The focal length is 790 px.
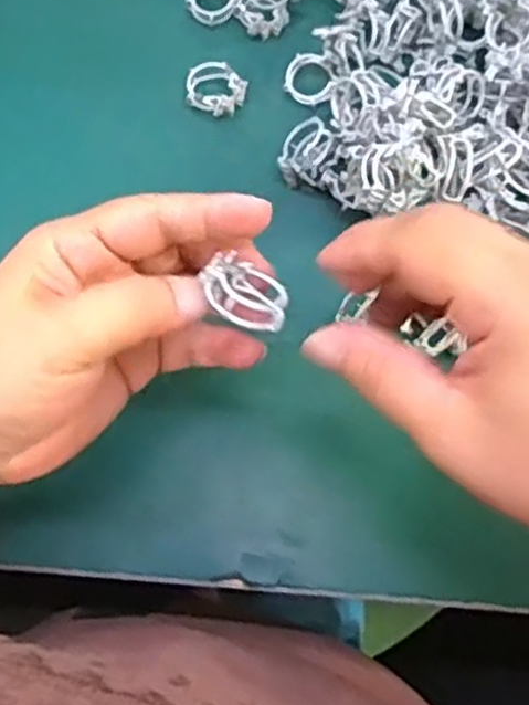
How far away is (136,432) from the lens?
34.4 cm

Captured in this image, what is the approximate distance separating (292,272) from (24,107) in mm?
161

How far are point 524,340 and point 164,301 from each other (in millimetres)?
110

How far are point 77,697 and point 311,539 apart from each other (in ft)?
0.413

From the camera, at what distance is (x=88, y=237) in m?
0.257

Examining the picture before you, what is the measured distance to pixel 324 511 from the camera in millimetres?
334

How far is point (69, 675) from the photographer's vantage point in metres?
0.236

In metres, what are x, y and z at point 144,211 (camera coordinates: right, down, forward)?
(-0.040, -0.048, 0.259)

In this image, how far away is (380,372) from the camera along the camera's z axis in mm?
243

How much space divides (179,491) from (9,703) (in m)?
0.127

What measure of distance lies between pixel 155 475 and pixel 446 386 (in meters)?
0.149

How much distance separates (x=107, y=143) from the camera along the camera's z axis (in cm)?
38.2

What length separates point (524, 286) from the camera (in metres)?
0.214

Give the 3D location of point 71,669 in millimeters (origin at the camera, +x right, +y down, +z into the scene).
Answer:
(-56, 90, 240)

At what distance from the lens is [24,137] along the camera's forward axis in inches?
15.00

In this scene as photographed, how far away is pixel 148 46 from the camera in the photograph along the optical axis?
1.293 feet

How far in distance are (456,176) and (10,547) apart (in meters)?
0.237

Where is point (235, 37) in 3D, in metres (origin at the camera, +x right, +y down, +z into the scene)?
(-0.015, -0.167, 0.396)
